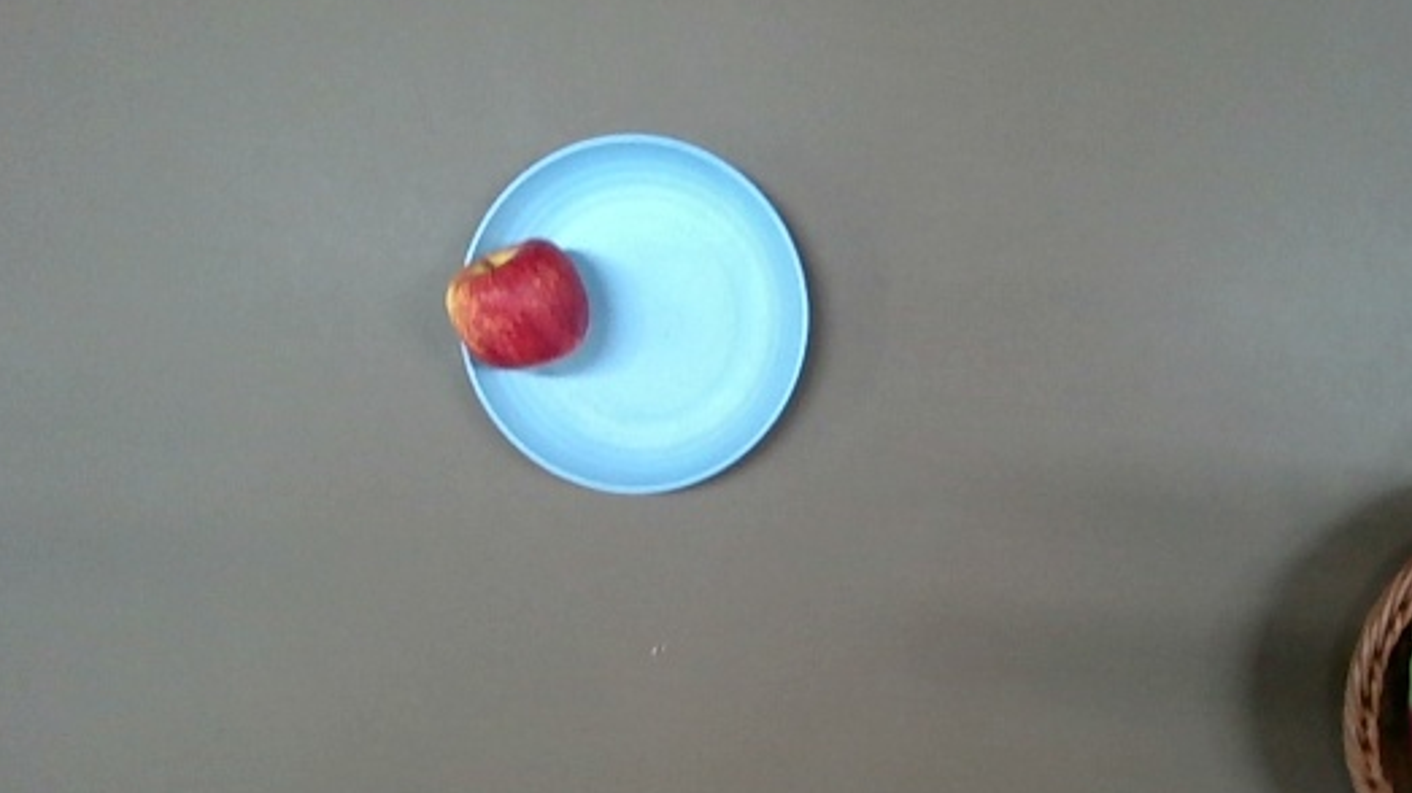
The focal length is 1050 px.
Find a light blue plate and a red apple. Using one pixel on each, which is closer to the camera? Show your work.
Light blue plate: pixel (684, 373), depth ~ 60.7 cm
Red apple: pixel (514, 300), depth ~ 54.5 cm
Depths: 54.5 < 60.7
Closer: red apple
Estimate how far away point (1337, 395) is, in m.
0.600
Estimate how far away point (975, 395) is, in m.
0.609
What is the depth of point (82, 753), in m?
0.661
